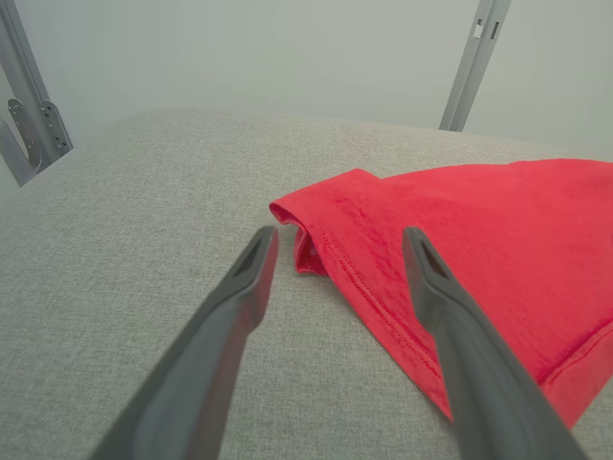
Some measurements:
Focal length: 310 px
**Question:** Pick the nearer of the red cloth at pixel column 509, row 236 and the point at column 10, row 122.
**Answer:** The red cloth at pixel column 509, row 236

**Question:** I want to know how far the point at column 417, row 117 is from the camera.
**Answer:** 68.5 cm

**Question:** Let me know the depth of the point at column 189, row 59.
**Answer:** 61.7 cm

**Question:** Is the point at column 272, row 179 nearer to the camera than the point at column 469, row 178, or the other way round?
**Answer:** The point at column 469, row 178

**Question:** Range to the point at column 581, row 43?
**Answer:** 57.3 cm

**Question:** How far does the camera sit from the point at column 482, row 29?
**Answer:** 55.6 cm

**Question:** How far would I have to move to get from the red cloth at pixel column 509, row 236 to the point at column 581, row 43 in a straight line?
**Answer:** 67.2 cm

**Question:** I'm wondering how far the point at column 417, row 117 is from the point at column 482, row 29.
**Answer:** 20.2 cm

